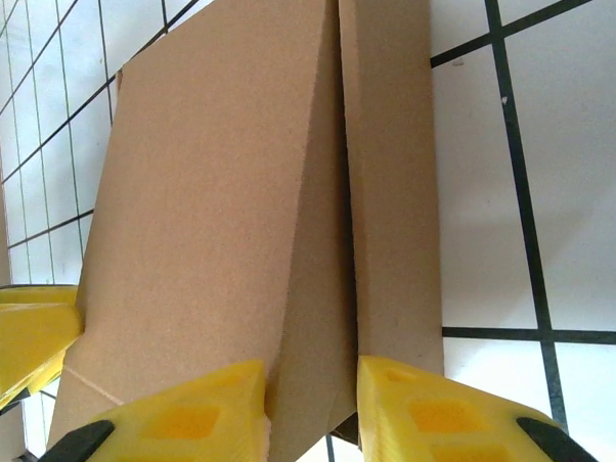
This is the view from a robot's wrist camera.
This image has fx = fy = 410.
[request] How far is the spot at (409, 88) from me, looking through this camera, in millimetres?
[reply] About 137 millimetres.
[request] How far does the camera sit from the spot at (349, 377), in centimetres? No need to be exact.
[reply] About 11 centimetres.
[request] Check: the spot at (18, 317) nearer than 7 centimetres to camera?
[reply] No.
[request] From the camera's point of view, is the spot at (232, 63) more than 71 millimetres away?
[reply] Yes.
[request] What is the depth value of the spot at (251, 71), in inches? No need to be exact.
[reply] About 5 inches.
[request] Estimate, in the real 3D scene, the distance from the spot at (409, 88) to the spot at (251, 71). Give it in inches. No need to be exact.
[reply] About 2 inches.
